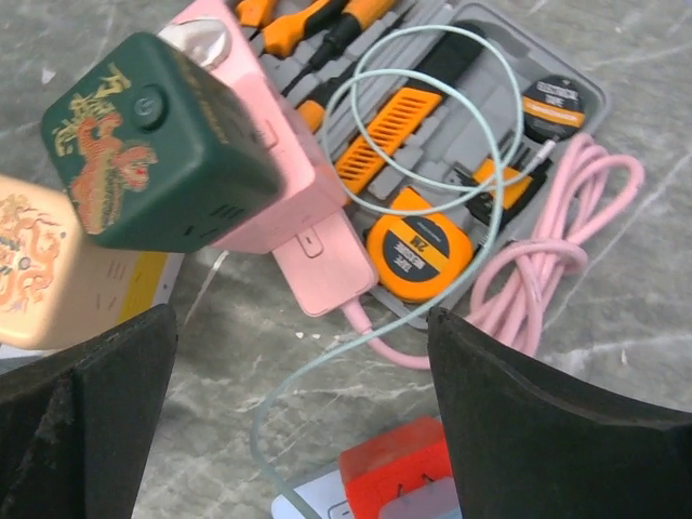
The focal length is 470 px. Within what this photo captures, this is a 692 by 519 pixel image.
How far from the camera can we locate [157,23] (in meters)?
0.332

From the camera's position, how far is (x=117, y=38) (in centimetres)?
32.8

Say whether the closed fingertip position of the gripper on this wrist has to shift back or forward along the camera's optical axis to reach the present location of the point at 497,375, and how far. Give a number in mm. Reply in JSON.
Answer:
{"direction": "back", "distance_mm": 57}

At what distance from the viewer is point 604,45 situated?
1.128 ft

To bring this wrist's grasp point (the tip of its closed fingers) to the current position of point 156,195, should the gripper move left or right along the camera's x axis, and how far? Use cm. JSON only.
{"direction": "left", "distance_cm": 4.4}

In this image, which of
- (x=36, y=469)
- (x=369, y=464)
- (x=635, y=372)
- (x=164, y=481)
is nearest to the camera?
(x=36, y=469)

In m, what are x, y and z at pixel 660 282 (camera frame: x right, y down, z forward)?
(0.205, 0.015, 0.317)

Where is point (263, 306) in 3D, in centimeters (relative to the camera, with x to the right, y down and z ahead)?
(-5.4, 3.0, 30.2)

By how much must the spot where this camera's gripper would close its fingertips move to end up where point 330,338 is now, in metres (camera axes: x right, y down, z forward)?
(0.004, 0.033, 0.152)

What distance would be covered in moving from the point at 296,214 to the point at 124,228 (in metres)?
0.088

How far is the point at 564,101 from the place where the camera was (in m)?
0.318

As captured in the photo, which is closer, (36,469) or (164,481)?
(36,469)

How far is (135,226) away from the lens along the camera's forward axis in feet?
0.489

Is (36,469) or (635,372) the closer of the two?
(36,469)

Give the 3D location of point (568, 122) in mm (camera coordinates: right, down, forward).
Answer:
(145, -90, 315)

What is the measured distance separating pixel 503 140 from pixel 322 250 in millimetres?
150

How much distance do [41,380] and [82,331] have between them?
0.104 meters

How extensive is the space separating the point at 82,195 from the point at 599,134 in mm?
326

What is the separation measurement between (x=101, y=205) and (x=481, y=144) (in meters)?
0.239

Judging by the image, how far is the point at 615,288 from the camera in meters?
0.315

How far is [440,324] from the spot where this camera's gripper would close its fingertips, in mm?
44

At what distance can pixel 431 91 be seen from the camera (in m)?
0.312

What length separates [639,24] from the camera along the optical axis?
1.141 ft

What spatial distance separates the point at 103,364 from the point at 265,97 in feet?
0.454

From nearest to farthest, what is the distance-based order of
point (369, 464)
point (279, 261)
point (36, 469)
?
point (36, 469)
point (369, 464)
point (279, 261)

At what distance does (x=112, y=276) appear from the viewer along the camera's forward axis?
0.608 ft

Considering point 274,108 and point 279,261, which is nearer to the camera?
point 274,108
